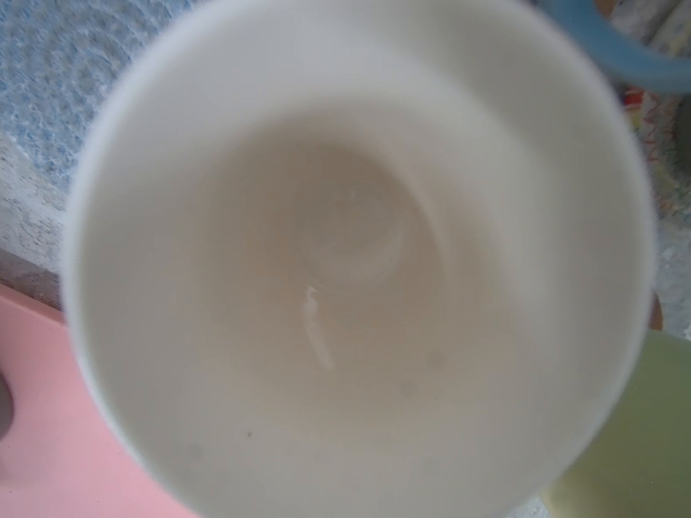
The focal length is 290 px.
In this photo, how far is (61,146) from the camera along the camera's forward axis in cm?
13.2

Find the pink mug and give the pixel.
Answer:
(353, 270)

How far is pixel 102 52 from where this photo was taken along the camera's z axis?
12.5 centimetres

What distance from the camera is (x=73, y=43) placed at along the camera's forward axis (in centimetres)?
12.4

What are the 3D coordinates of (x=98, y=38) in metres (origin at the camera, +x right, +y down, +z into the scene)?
(-0.099, -0.082, 0.124)

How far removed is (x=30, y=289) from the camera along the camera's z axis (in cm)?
15.0

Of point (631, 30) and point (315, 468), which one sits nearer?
point (315, 468)

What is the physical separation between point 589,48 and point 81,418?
0.901ft

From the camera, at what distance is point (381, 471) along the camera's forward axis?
0.060 m

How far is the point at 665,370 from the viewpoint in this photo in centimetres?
8.5

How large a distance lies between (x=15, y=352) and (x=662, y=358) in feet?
0.926

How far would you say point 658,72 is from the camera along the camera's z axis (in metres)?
0.071

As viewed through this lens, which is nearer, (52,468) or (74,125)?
(74,125)

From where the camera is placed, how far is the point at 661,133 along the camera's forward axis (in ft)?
0.439

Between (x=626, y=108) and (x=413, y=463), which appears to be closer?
(x=413, y=463)

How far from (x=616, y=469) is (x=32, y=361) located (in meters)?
0.255

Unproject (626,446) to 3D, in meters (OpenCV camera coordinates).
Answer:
(0.078, 0.049, 0.076)

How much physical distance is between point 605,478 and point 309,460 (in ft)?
0.275
